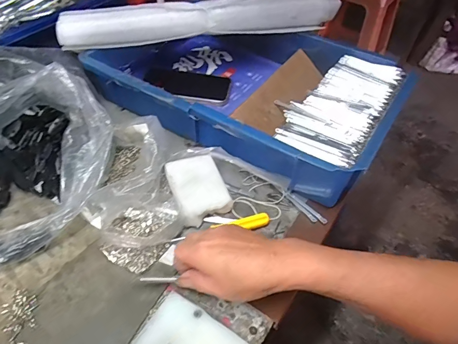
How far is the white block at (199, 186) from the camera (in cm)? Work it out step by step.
Endpoints: (169, 161), (200, 225)
Real size ≈ 8.7 cm
Apparent size = √((200 - 169)² + (225 - 161)²) = 71 px
Focal length ≈ 350 px
Distance = focal length · real size / apparent size = 350 · 8.7 / 71 = 42.9 cm
